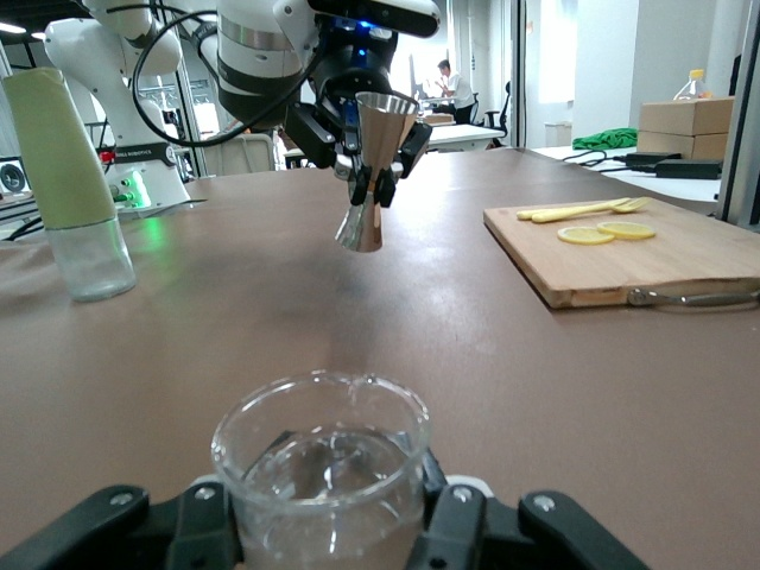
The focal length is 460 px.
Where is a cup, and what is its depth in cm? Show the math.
Position in the image: (322, 456)
Opposite edges: (216, 470), (422, 470)
Apparent span = 422 − 216 = 206 px
Physical span ≈ 5.7 cm
Depth = focal length × physical span / apparent span = 460 × 5.7 / 206 = 12.7 cm
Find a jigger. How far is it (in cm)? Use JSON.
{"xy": [377, 166], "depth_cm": 34.4}
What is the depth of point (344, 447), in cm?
17.0
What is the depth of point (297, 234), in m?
0.71
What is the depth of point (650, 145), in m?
1.12
